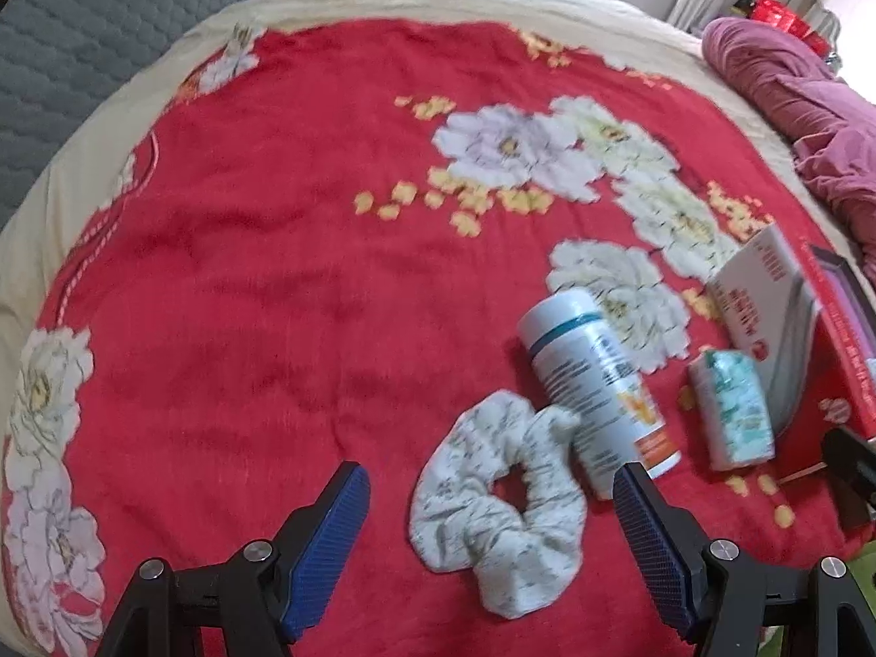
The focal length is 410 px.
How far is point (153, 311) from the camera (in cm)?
18.4
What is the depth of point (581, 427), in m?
0.196
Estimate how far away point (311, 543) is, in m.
0.077
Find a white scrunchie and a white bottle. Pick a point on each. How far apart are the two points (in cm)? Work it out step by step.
White scrunchie: at (500, 512), depth ≈ 16.9 cm
White bottle: at (595, 390), depth ≈ 19.3 cm
Offset in the image plane ≈ 6.9 cm
Depth offset = 19.3 - 16.9 = 2.4 cm
Distance = √(offset in the image plane² + depth offset²) = √(6.9² + 2.4²) = 7.3 cm
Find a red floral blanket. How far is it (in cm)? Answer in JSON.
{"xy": [273, 252], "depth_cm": 22.2}
